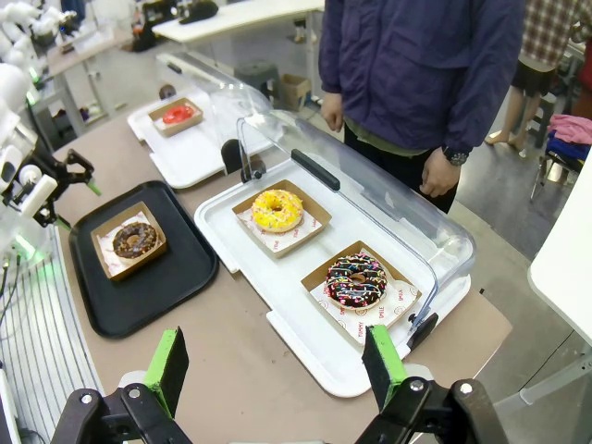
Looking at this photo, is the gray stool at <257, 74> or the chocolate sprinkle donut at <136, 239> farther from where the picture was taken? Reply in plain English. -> When the gray stool at <257, 74> and the chocolate sprinkle donut at <136, 239> are compared by camera distance, the farther is the gray stool.
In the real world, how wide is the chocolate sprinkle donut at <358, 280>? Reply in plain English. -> The real width of the chocolate sprinkle donut at <358, 280> is roughly 3.5in.
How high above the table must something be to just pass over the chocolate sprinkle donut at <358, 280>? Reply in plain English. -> Measured up from the table, the highest point of the chocolate sprinkle donut at <358, 280> is at 1.7in.
